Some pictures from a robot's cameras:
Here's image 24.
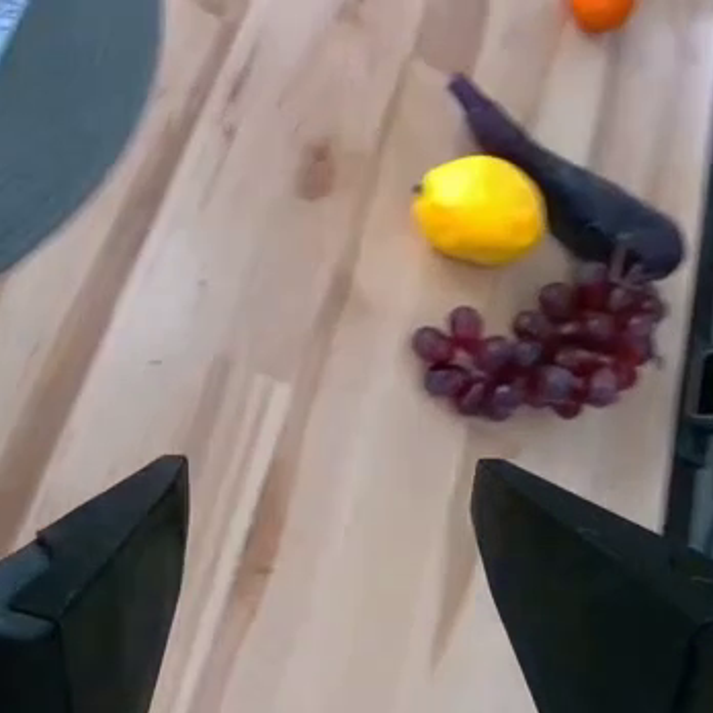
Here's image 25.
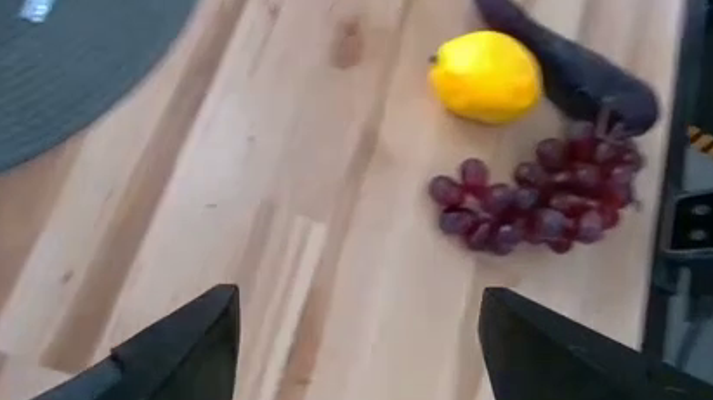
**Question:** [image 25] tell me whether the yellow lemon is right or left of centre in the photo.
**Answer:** Right

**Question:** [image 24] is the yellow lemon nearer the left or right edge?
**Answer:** Right

